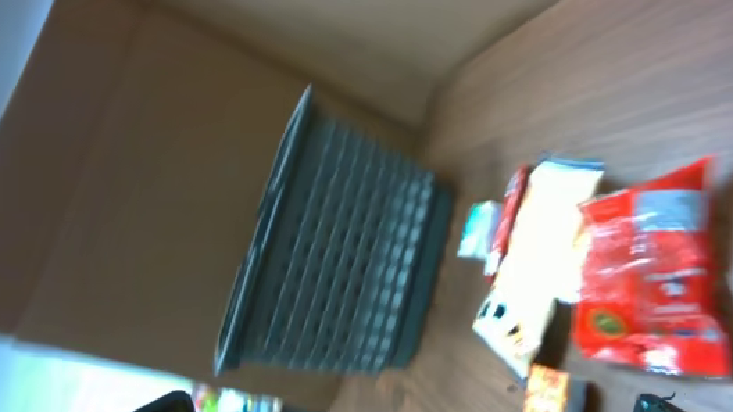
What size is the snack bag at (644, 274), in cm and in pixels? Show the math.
Real size ≈ 13.7 cm
Opposite edges: (636, 186), (654, 371)
Size in the image = √((654 - 636)² + (371 - 186)²) = 186 px
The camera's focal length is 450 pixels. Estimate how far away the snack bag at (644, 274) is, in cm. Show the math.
Distance = focal length · real size / size in the image = 450 · 13.7 / 186 = 33.1 cm
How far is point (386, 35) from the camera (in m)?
0.886
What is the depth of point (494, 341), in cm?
48.9
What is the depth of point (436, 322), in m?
0.675
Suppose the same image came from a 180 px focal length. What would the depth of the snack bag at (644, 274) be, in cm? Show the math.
Distance = focal length · real size / size in the image = 180 · 13.7 / 186 = 13.3 cm
